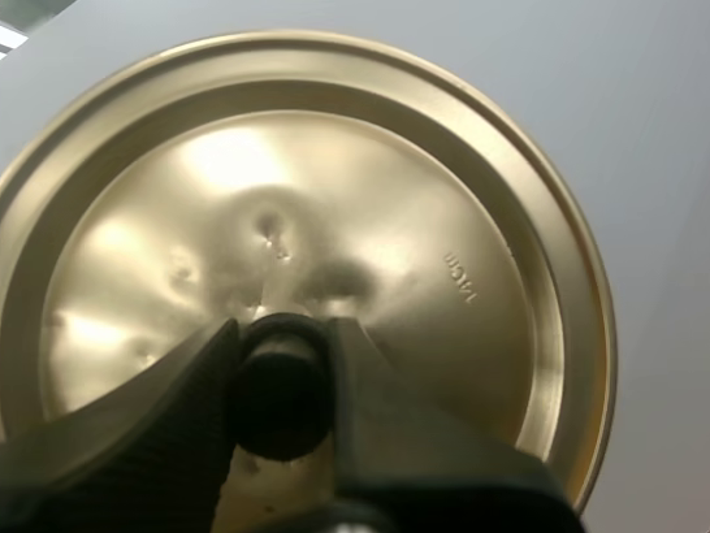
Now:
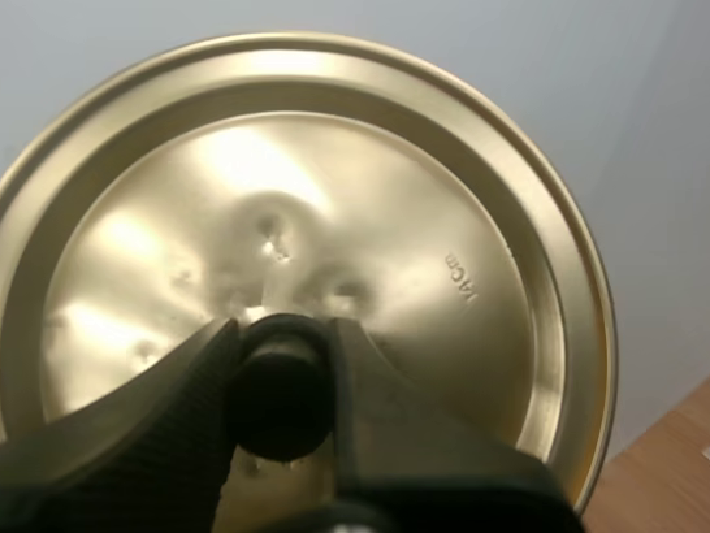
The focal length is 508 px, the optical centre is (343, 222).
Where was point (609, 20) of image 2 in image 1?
[679, 56]
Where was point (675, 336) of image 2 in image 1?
out of view
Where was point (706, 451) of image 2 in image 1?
out of view
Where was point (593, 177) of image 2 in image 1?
[679, 209]
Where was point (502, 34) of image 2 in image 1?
[570, 81]
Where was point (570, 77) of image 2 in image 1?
[643, 114]
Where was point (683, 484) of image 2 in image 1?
out of view
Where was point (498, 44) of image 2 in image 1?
[567, 91]
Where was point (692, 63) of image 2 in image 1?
out of view
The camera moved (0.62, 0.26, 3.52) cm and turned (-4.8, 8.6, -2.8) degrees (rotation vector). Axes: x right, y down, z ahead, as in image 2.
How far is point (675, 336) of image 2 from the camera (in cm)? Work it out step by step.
Match in image 1: out of view, so can't triangulate
Estimated depth: about 58.5 cm
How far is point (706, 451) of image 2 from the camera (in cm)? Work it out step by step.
Match in image 1: out of view, so can't triangulate
Estimated depth: about 56.5 cm
